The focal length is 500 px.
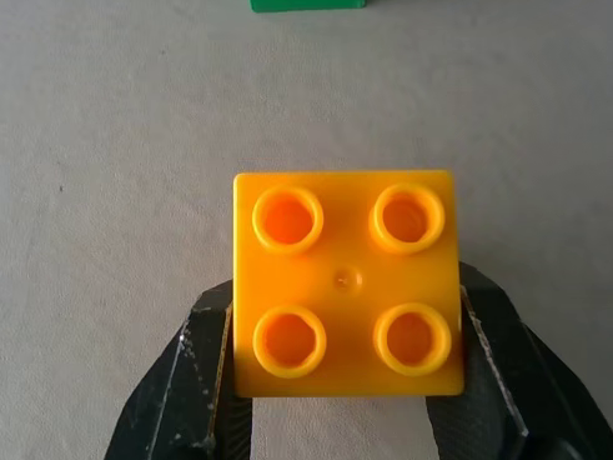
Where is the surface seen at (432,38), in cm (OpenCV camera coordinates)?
(3.5, -5.4, 14.3)

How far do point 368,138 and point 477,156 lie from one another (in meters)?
0.03

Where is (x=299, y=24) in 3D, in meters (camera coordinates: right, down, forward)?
(-0.002, -0.059, 0.146)

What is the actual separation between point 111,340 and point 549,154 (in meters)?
0.12

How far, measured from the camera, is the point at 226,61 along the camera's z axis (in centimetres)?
14.3

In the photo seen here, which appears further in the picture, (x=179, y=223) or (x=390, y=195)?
(x=179, y=223)

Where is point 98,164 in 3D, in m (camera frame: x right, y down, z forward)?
(-0.057, -0.018, 0.134)

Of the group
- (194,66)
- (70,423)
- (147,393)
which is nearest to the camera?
(147,393)

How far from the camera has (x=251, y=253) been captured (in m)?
0.07

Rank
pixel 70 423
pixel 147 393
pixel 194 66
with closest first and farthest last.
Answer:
1. pixel 147 393
2. pixel 70 423
3. pixel 194 66

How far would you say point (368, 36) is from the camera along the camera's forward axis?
0.471 feet

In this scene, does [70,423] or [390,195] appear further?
[70,423]

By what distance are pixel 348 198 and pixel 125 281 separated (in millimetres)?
74

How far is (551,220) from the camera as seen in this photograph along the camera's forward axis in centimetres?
12.1

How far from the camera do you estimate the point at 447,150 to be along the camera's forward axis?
0.431 feet

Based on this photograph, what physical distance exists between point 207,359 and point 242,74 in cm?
9.6

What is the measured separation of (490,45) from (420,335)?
102 millimetres

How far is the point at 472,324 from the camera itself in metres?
0.07

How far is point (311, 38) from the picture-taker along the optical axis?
144 mm

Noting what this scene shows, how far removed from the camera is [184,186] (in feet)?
0.43

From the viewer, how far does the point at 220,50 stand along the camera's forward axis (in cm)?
14.4

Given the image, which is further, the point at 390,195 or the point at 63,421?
the point at 63,421

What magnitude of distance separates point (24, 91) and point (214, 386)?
12.2cm
